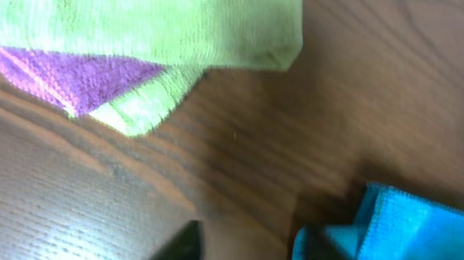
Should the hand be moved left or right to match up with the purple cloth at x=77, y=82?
Left.
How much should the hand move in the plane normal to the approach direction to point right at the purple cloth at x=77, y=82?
Move the gripper 8.5 cm to the left and 3.6 cm up.
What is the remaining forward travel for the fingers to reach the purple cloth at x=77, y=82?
6.4 cm in the pointing direction.
